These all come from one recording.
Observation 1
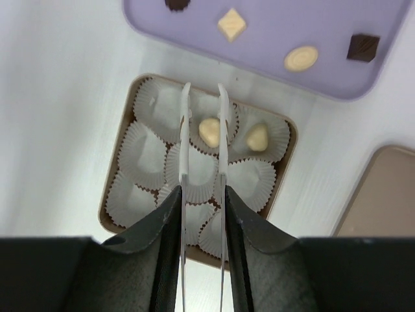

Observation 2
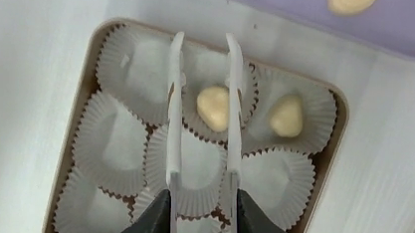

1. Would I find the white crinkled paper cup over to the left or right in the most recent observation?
Left.
